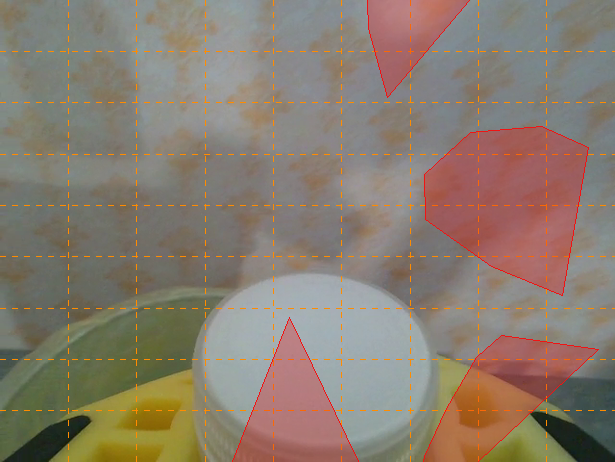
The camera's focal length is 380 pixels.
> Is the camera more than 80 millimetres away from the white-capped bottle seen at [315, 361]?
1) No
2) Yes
1
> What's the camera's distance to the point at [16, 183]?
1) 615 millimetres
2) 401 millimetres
2
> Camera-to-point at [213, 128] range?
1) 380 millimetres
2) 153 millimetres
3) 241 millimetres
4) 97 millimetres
1
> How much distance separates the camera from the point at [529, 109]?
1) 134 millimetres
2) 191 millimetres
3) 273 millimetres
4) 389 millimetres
4
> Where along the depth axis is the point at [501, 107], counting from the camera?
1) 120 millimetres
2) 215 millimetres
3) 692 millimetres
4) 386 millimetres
4
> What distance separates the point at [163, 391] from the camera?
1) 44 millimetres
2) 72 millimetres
2
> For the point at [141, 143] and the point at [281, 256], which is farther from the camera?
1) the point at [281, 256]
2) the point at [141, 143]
1
